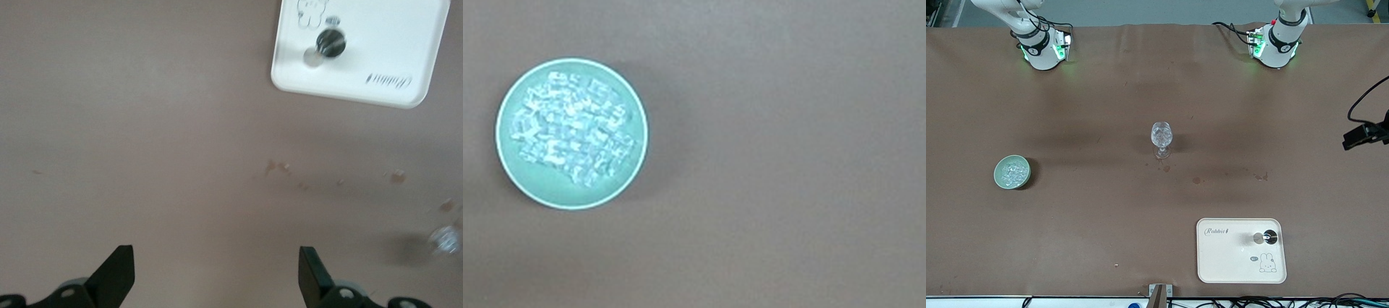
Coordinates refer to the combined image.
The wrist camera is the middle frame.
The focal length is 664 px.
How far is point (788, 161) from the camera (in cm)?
64.2
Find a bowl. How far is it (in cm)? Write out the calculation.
Location: (504, 135)
Edges: (496, 134), (648, 134)
Apparent size = 648 - 496 = 152 px
Real size ≈ 13.7 cm
Distance from the camera = focal length * real size / apparent size = 664 * 13.7 / 152 = 59.8 cm
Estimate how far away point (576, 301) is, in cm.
66.3
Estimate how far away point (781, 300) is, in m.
0.663
